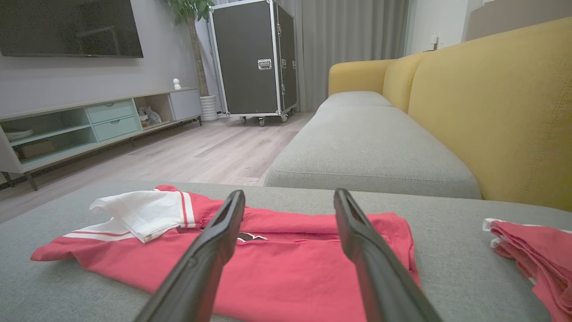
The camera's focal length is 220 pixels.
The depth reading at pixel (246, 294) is 21 cm.
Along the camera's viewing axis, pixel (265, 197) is 40 cm out.
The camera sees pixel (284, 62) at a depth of 259 cm.
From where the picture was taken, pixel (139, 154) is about 199 cm away.
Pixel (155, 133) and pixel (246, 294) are 310 cm apart.
